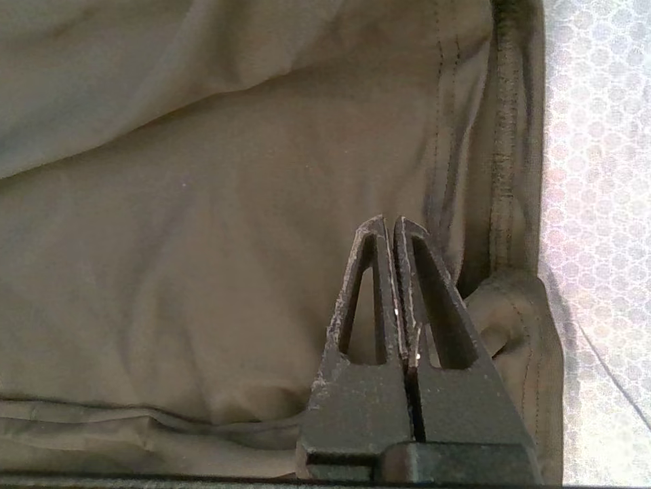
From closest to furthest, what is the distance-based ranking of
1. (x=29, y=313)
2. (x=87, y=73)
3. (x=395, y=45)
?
(x=395, y=45), (x=87, y=73), (x=29, y=313)

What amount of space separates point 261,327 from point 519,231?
11.7cm

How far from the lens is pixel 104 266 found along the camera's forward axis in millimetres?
219

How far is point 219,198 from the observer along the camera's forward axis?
19.1 centimetres

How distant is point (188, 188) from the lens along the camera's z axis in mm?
195

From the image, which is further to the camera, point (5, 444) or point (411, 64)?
point (5, 444)

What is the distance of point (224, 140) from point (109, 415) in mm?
161

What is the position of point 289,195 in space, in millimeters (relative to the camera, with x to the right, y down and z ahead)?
(-15, -21, 191)

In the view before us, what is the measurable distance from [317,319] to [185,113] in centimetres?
10.4

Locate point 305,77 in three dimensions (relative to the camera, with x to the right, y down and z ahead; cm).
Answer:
(-0.8, -6.6, 17.5)

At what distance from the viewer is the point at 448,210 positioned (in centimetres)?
17.2

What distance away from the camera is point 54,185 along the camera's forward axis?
22.0 centimetres

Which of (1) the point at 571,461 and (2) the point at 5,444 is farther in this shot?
(2) the point at 5,444

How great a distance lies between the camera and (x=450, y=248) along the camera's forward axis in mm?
171

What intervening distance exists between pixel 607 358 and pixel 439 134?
4.56 inches

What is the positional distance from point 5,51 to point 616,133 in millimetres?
268

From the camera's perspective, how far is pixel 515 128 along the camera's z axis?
16.4 centimetres

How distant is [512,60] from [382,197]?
0.234ft

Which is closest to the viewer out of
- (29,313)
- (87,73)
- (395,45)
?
(395,45)

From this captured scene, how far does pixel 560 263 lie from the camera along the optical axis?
0.564 feet

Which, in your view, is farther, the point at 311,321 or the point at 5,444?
the point at 5,444

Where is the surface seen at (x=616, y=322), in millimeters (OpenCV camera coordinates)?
(118, 31, 169)

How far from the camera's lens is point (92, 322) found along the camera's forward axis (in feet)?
0.756
